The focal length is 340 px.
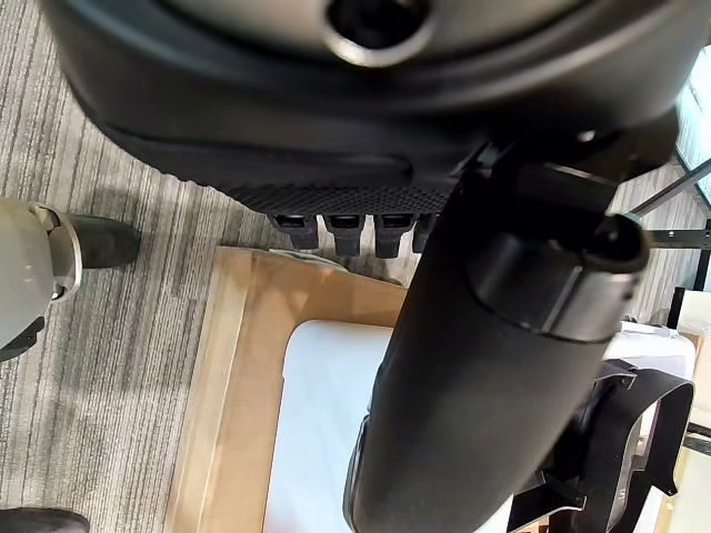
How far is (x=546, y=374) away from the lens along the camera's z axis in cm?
6.7

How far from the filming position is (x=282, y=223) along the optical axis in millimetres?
125

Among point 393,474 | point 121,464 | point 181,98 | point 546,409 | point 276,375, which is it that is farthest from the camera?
point 121,464

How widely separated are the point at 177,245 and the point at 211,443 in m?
0.268

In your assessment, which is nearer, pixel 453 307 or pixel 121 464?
pixel 453 307

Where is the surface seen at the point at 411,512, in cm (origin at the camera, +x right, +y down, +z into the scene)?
(1.1, 6.6, 9.6)

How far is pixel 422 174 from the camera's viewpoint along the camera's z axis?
0.062 metres

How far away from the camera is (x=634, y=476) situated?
0.399 meters

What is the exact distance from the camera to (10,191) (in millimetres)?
382

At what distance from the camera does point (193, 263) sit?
19.43 inches

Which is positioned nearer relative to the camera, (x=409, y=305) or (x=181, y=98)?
(x=181, y=98)

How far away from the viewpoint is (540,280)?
5.8cm

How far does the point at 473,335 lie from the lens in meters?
0.067

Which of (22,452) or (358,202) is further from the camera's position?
(22,452)

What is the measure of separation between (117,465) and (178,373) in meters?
0.145

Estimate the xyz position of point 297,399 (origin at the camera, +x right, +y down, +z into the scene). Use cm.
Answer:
(-8.5, 13.4, 37.5)

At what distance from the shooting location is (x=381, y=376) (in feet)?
0.318

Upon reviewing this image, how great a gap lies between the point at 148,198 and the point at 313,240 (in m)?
0.424

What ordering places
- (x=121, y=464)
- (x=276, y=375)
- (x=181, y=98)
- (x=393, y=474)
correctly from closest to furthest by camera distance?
1. (x=181, y=98)
2. (x=393, y=474)
3. (x=276, y=375)
4. (x=121, y=464)

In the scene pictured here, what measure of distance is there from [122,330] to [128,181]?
7.82 inches

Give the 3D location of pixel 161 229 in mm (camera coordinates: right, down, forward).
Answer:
(-292, -67, 466)

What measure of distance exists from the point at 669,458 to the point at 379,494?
442 millimetres
